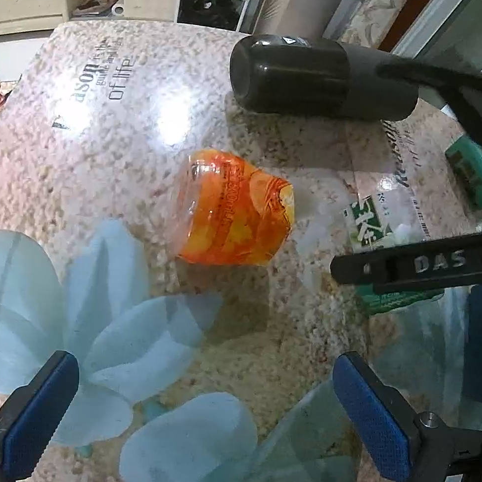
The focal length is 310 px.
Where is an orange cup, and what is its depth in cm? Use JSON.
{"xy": [234, 216], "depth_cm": 14.4}
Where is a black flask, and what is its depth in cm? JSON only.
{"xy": [321, 78], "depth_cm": 19.6}
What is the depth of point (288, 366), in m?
0.190
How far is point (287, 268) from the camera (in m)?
0.208
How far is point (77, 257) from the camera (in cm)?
18.5
